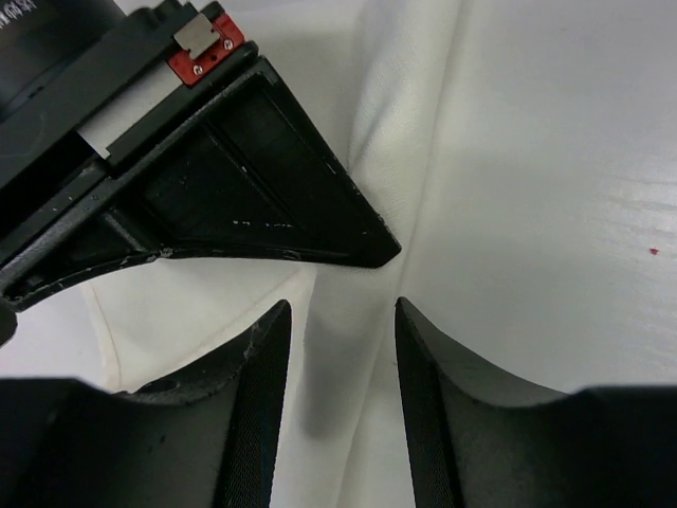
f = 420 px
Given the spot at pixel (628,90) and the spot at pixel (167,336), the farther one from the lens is the spot at pixel (167,336).
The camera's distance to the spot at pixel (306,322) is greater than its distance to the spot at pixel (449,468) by 12 cm.
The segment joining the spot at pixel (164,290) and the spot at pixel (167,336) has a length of 3 cm.
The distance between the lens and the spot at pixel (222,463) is 7 cm.
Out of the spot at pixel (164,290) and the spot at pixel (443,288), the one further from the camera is the spot at pixel (164,290).
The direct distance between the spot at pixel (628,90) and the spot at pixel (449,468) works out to 13 cm.
